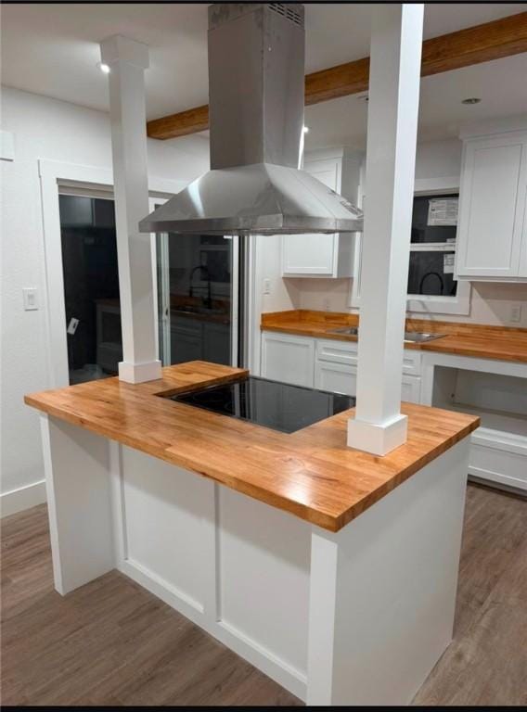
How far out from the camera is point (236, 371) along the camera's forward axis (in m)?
2.54

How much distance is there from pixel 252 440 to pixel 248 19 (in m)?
1.49

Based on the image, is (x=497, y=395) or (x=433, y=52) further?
(x=497, y=395)

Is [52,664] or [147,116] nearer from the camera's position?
[52,664]

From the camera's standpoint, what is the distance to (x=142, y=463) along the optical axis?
2145 millimetres

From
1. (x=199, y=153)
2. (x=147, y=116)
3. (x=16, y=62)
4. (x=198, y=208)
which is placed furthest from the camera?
(x=199, y=153)

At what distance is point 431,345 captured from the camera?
3.25 metres

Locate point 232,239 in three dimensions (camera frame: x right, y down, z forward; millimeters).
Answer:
(-259, -969, 4062)

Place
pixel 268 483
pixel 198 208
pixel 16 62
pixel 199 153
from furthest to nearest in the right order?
1. pixel 199 153
2. pixel 16 62
3. pixel 198 208
4. pixel 268 483

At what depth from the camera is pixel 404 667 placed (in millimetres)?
1645

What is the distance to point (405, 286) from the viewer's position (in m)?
1.52

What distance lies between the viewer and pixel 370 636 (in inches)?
56.2

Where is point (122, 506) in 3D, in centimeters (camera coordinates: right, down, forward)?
(-67, 71, 230)

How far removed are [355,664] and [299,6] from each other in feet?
7.08

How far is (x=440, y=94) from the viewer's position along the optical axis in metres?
2.63

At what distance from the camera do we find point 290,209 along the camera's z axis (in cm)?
154

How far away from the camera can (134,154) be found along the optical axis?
222cm

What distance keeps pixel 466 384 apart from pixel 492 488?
31.1 inches

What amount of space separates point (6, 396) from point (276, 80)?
2232 mm

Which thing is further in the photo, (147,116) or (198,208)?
(147,116)

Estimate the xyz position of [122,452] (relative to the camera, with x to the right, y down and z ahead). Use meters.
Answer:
(-0.65, 0.45, 2.25)

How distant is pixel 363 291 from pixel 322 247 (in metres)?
2.67

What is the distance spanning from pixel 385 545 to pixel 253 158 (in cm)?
139
